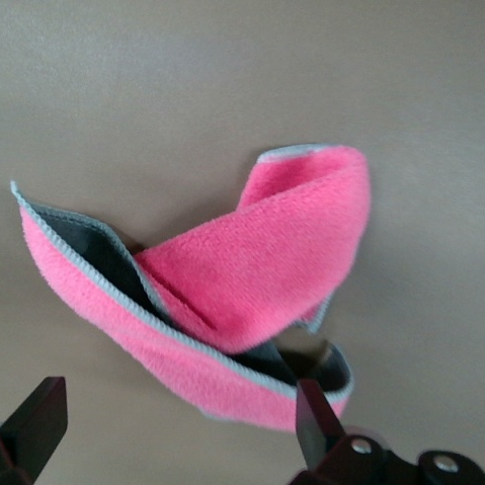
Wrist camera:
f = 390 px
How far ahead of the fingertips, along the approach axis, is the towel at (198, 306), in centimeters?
3.1 cm
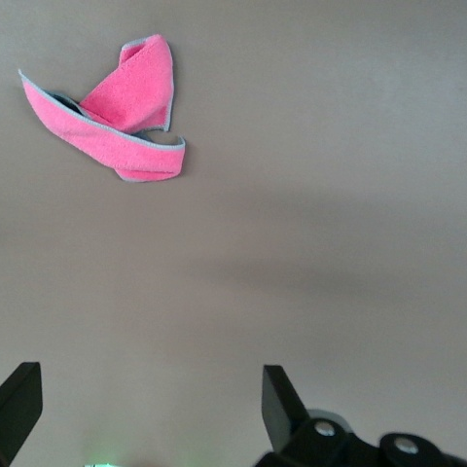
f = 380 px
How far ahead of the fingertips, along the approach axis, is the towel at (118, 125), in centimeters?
29.3 cm
